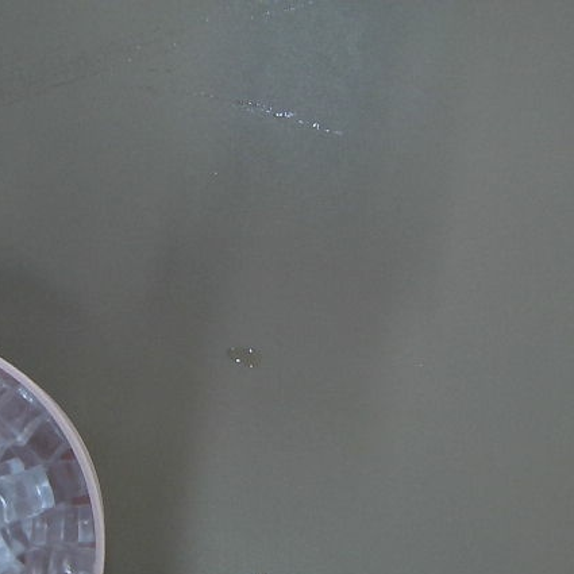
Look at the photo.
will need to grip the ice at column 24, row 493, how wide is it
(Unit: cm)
Approximately 2.5 cm.
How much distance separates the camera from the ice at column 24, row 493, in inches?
Approximately 12.3 in.
